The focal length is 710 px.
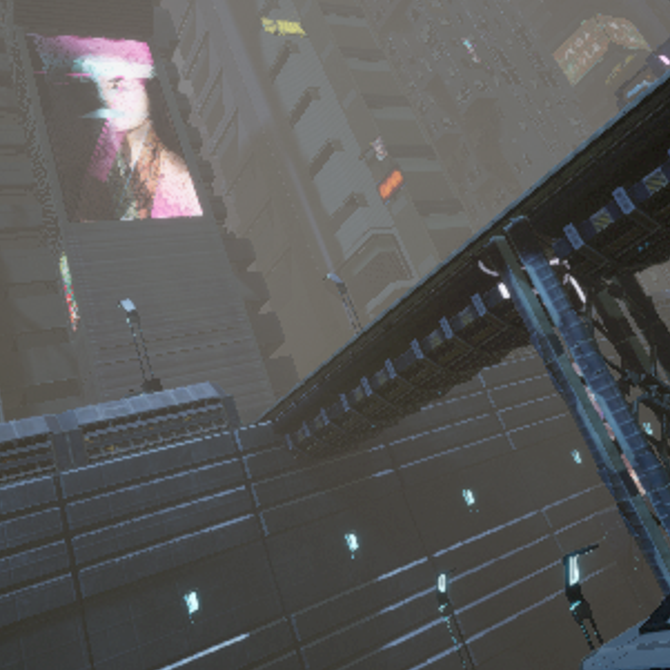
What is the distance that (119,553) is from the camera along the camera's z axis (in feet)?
72.8

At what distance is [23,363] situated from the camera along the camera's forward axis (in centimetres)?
3684

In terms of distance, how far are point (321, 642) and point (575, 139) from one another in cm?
6275

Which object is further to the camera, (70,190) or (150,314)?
(70,190)

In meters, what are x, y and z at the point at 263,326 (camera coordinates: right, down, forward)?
(-4.56, -0.83, 44.99)

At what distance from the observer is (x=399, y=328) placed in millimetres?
19530

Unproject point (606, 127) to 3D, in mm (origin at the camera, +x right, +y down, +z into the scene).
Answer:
(5015, -3899, 13063)

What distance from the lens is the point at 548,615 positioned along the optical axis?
94.4 feet

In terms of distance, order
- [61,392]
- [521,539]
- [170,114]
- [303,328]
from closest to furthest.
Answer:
1. [521,539]
2. [61,392]
3. [170,114]
4. [303,328]

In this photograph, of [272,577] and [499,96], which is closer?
[272,577]

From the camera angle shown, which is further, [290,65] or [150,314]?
[290,65]

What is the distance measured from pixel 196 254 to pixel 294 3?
4120cm

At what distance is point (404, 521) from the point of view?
90.6 feet

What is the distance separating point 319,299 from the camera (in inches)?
2707

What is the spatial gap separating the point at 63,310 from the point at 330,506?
68.8 ft

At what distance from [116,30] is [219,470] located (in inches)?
1344

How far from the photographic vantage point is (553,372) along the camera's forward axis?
16.1 m

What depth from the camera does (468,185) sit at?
256 feet

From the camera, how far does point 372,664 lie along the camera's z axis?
2469 centimetres

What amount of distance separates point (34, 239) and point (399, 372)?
28603mm

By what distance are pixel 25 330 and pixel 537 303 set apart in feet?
98.2

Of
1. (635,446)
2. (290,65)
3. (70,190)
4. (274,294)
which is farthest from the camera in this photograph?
(274,294)

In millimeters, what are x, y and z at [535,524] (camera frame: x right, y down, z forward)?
(7820, 7165, 30282)
